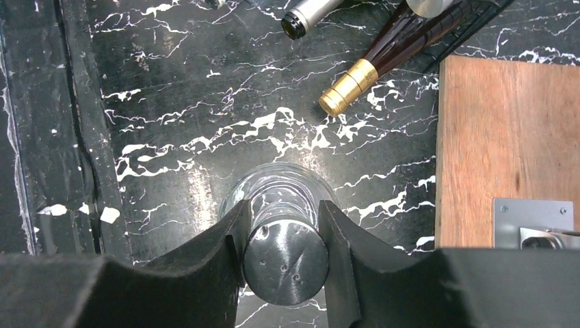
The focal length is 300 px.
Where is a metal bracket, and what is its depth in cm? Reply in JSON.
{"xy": [518, 213], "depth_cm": 34.8}
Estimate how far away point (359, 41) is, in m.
0.366
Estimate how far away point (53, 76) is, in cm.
34.5
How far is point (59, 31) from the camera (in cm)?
34.9
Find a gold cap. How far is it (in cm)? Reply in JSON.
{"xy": [361, 75], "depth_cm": 30.6}
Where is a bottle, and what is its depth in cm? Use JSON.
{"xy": [412, 31], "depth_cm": 31.0}
